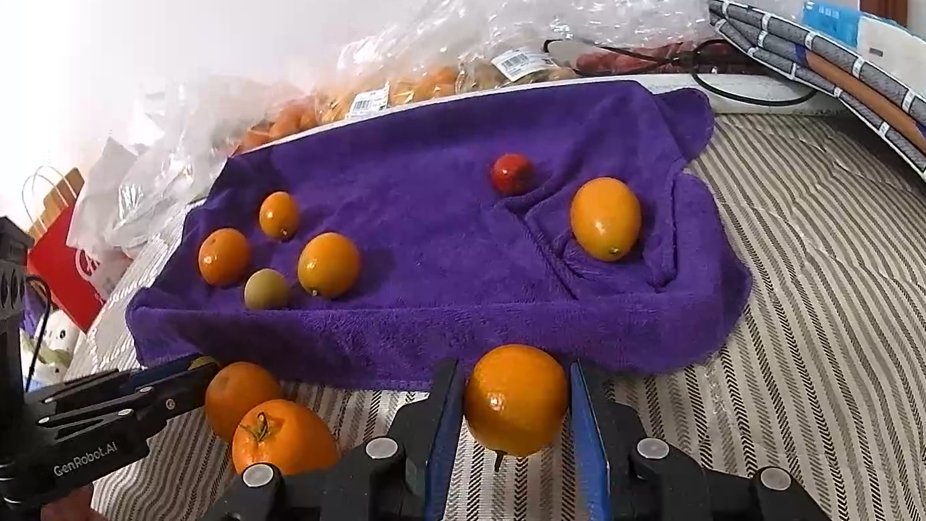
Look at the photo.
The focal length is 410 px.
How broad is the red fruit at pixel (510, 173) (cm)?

2.5 cm

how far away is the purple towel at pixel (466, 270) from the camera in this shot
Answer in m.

0.200 m

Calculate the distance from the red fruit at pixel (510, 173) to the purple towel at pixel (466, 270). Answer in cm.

6.3 cm

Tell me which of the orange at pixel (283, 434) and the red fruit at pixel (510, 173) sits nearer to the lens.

the orange

